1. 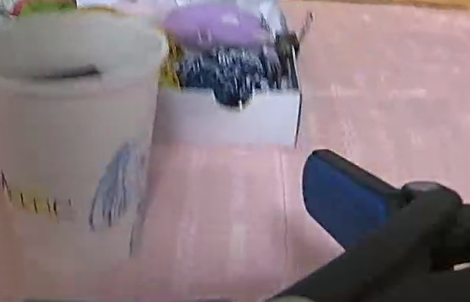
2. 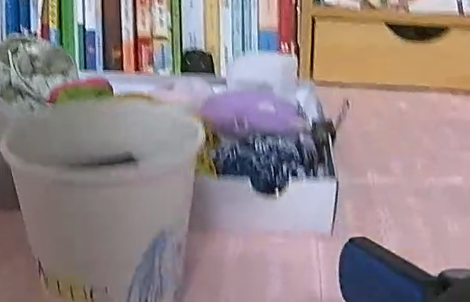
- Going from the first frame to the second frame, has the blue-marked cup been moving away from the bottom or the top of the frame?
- The top.
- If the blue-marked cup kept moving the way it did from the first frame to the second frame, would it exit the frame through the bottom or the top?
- The bottom.
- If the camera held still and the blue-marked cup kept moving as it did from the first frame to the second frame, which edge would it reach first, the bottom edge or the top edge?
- The bottom edge.
